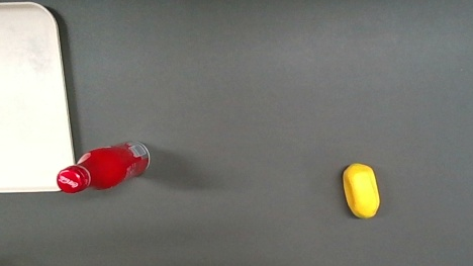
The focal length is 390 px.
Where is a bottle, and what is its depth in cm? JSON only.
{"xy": [103, 168], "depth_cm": 44.9}
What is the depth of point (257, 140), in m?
0.579
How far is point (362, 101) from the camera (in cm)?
56.9
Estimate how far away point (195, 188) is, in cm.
59.4
